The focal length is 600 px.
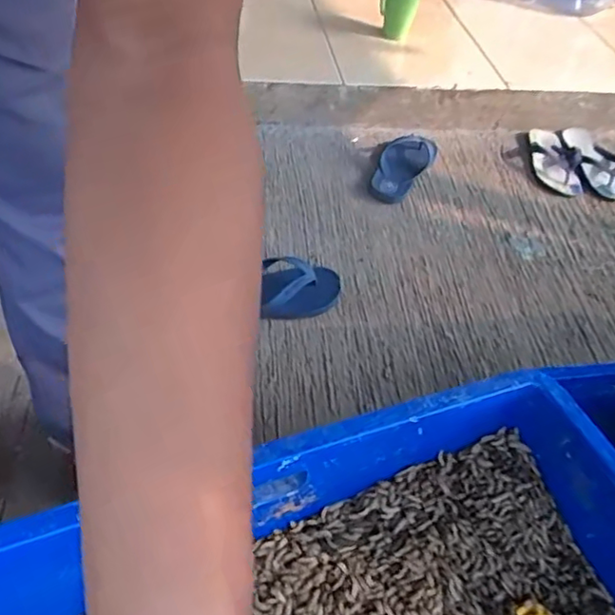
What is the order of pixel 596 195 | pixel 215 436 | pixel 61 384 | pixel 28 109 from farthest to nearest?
pixel 596 195
pixel 61 384
pixel 28 109
pixel 215 436

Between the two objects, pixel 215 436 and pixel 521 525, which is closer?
pixel 215 436

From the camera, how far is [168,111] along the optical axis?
0.658 ft

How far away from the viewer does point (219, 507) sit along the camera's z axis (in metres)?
0.179

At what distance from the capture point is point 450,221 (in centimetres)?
121.6

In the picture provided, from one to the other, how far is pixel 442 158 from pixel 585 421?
3.208 feet

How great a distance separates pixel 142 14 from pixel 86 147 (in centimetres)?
5.3

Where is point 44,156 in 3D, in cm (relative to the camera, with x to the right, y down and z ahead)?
(-20.3, -11.6, 45.5)

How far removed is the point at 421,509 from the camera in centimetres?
50.4

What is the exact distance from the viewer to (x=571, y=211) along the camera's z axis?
1.293m

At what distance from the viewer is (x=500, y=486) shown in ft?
1.706

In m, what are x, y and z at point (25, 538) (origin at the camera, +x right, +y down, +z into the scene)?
(-0.173, 0.141, 0.374)

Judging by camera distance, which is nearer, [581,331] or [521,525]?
[521,525]

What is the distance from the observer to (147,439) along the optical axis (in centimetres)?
18.6

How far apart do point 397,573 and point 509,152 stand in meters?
1.184

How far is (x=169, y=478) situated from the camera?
181mm

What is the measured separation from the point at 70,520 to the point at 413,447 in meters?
0.266

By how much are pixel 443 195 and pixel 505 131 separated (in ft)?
1.023

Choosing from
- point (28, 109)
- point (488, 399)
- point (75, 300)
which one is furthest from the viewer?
point (488, 399)

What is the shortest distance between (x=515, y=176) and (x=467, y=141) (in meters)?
0.136

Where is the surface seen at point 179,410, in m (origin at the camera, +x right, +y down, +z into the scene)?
(-0.040, 0.031, 0.187)

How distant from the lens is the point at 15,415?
0.826m
